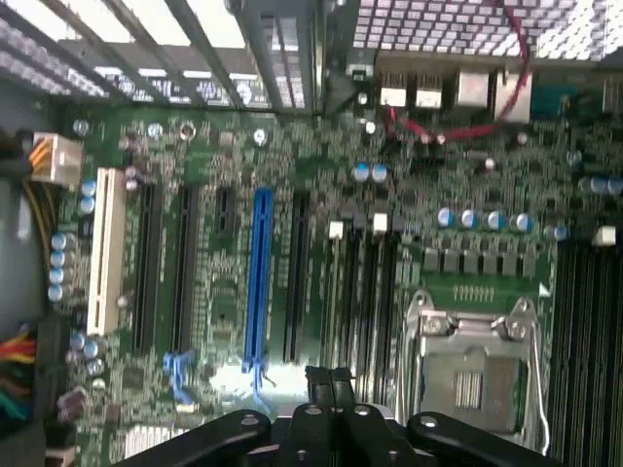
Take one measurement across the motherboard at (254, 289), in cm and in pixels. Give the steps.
Real size ≈ 26.8 cm
Opposite edges: (64, 284), (553, 298)
Size in pixels = √((553 - 64)² + (298 - 284)²) = 489 px
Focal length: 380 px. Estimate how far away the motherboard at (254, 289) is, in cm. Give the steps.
Distance = focal length · real size / size in pixels = 380 · 26.8 / 489 = 20.8 cm
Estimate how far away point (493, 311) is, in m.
0.207
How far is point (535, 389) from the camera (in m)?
0.204
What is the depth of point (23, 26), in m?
0.135
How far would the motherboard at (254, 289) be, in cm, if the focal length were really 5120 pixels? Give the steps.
Distance = focal length · real size / size in pixels = 5120 · 26.8 / 489 = 280.6 cm
